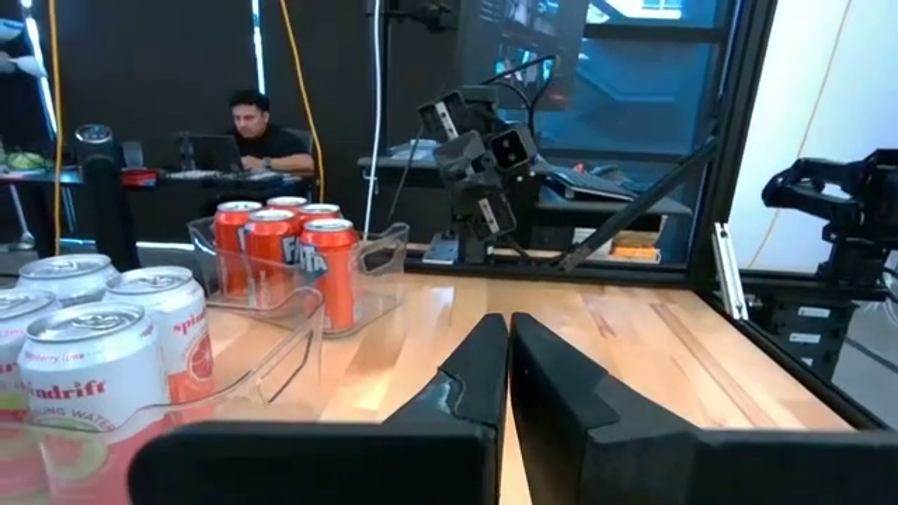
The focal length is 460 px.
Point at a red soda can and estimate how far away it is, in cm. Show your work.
Position in the image: (272, 246)
Edge pixels: (267, 209), (279, 305)
Size in pixels = √((279 - 267)² + (305 - 209)²) = 97 px
Real size ≈ 11.9 cm
Depth = focal length · real size / size in pixels = 460 · 11.9 / 97 = 56.4 cm
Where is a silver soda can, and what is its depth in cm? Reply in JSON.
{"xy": [160, 288], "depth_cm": 32.1}
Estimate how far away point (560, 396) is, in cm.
6.6
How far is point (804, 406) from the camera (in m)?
0.428
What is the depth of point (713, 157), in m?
0.665
